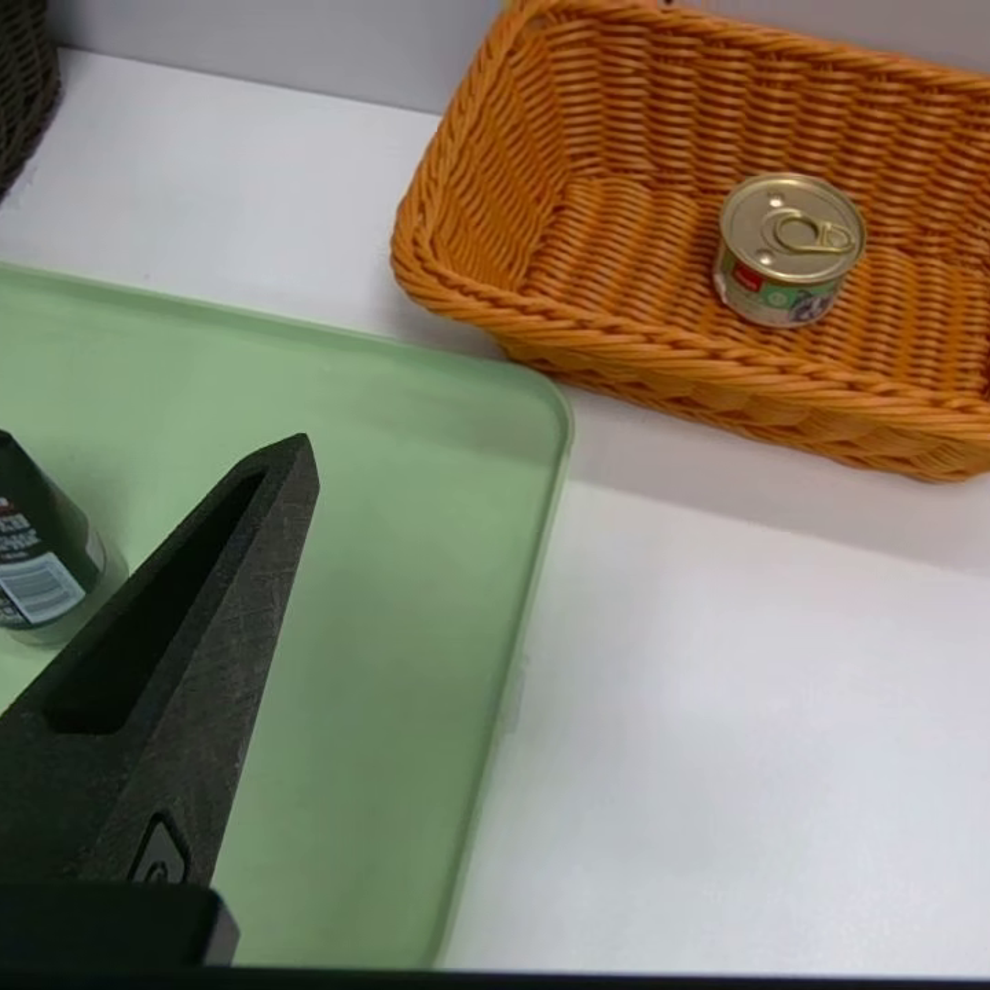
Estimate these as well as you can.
Edge to edge, how wide is the small tin can? Round it. Write numbers in words. -> six centimetres
How far does the camera sit from the small tin can? Round it. Write numbers in words. -> forty-one centimetres
distance from camera to the orange wicker basket? Round it. Write numbers in words. -> forty-four centimetres
